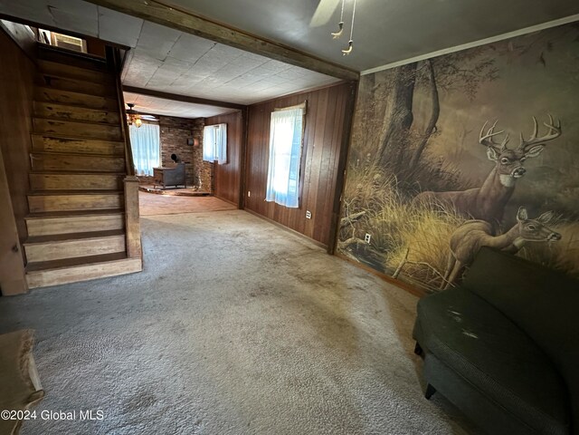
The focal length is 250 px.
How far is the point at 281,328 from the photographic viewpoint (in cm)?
199

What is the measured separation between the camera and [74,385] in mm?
1391

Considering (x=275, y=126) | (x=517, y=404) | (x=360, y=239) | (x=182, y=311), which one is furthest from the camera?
(x=275, y=126)

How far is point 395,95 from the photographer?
275 cm

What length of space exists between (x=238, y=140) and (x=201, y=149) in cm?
311

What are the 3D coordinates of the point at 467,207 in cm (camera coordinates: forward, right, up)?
(226, 159, 9)

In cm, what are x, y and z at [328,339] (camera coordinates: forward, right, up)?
(191, 30, -92)

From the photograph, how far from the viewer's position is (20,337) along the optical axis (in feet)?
3.15

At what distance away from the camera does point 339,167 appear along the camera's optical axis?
3.42 m

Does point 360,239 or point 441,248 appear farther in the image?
point 360,239

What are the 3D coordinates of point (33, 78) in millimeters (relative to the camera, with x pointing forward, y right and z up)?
(3043, -3073, 1670)

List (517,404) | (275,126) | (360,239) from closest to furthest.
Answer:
1. (517,404)
2. (360,239)
3. (275,126)

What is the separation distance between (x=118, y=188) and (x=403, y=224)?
3.33 m

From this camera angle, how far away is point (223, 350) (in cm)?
172

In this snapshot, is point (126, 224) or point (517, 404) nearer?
point (517, 404)

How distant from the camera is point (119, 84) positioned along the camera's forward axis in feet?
11.4

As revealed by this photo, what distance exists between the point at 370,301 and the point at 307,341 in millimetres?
922

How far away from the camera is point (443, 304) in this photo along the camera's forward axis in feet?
5.51

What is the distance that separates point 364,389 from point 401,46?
9.04ft

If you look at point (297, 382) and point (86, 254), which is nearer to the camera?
point (297, 382)

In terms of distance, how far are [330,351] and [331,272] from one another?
1.34 m

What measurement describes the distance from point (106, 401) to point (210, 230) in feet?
10.2

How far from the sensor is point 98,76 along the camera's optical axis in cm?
381
